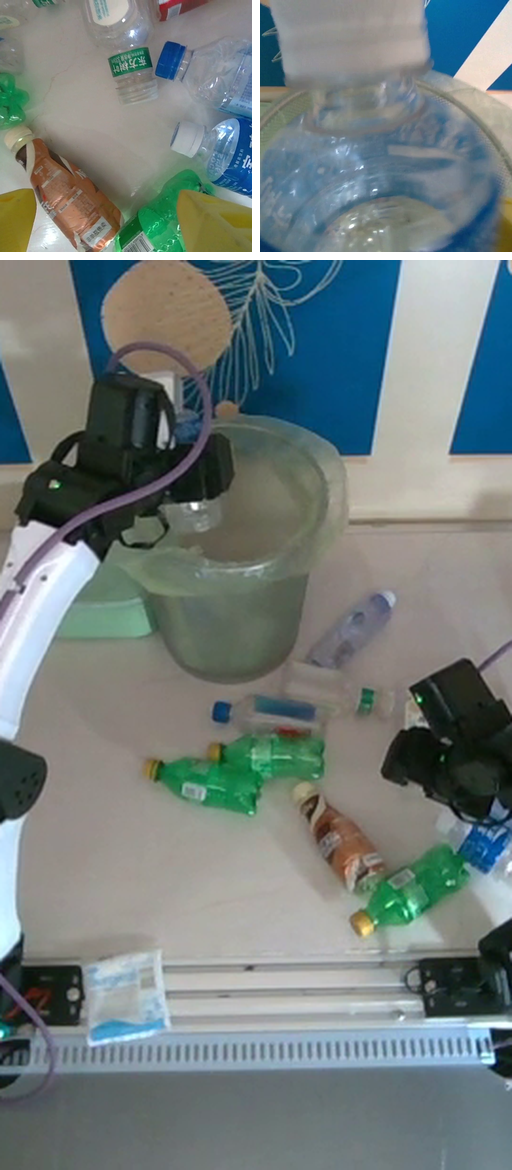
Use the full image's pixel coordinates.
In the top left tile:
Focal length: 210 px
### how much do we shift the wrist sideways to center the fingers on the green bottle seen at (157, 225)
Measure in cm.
Just about 4.7 centimetres right.

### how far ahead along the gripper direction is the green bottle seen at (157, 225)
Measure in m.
Approximately 0.058 metres.

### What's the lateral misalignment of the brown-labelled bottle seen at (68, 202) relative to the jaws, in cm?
That's 3.7 centimetres left.

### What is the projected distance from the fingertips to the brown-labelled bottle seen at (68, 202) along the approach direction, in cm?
Looks like 7.8 centimetres.

